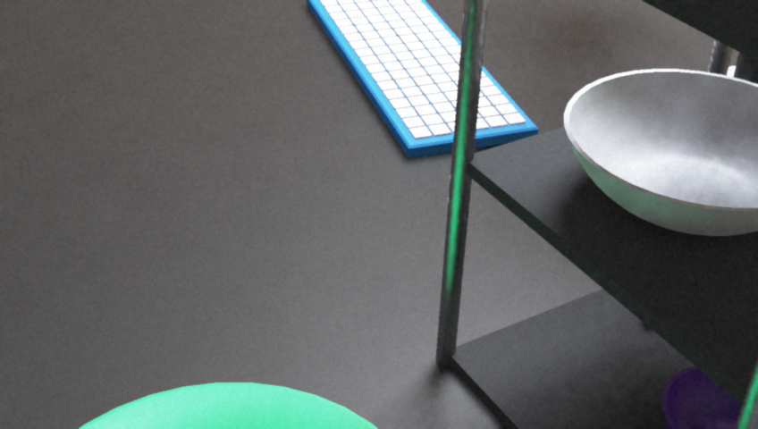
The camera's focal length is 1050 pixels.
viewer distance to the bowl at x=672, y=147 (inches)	25.5
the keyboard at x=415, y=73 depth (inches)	41.9
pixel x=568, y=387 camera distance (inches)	27.9
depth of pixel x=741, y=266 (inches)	22.1
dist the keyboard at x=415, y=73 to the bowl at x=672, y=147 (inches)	17.8
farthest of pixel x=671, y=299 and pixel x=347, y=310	pixel x=347, y=310
